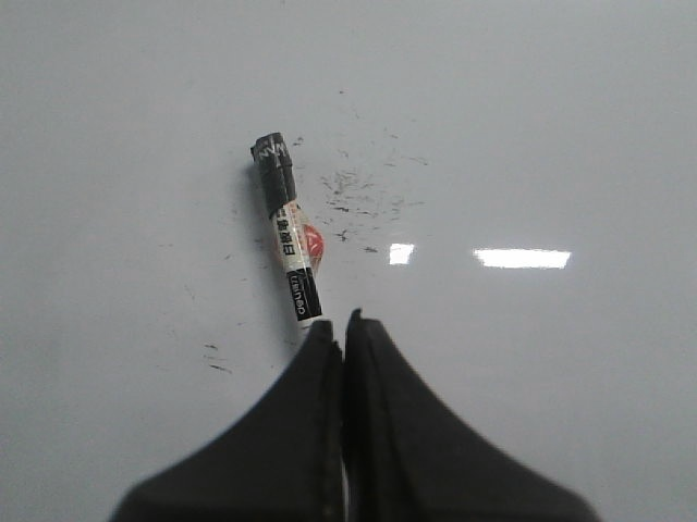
Query: From the camera, how far is the whiteboard at (545, 131) (inches)?
Result: 12.9 in.
Query: Estimate the camera's range to the marker at (289, 233). Use inches.
Result: 11.7 in.
Query: Guess how far point (331, 165) is from the lens. Use inches.
Result: 12.9 in.
Query: If you measured straight from the marker at (289, 233) to point (111, 283) with a ruler, what would you get (inches)?
Result: 4.5 in.
Query: So how far away from us is point (604, 328) in this picture (inches)?
Result: 12.4 in.
Query: what is distance of point (111, 283) to the camera
Use inches.
Result: 12.7 in.
